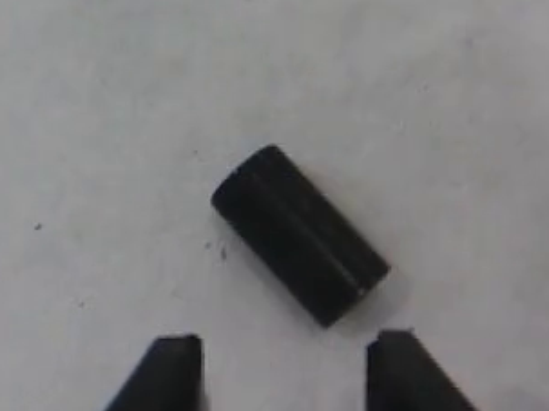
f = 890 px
Give the true size of the loose black sleeve near [301, 236] along its longest axis. I need it in mm.

33 millimeters

Hey, how wide's the loose black sleeve near [301, 236], in mm?

18 millimeters

In this picture, how far from the camera is the loose black sleeve near [301, 236], in mm?

164 millimeters

